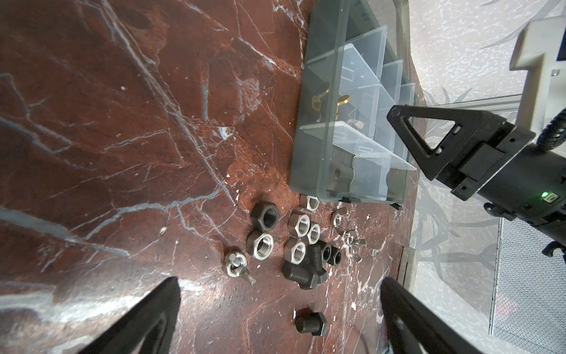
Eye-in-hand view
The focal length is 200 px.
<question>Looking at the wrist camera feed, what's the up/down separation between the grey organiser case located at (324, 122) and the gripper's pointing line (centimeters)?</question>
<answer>Up 4.7 centimetres</answer>
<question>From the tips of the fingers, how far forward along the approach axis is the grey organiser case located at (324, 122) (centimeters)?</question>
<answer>12.3 centimetres</answer>
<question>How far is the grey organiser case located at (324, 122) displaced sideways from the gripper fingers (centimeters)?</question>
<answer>Right 4.2 centimetres</answer>
